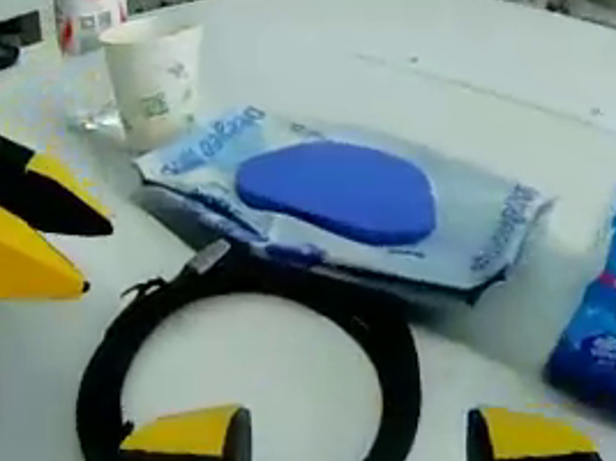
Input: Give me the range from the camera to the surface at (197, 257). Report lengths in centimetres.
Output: 24.0 centimetres.
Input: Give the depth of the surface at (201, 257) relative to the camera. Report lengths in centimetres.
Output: 24.0 centimetres.
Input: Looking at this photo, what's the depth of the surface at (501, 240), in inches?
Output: 8.8 inches.
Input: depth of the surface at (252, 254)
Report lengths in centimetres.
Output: 24.2 centimetres.
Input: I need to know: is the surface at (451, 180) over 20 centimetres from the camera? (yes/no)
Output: Yes.
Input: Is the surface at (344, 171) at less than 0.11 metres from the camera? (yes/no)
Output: No.
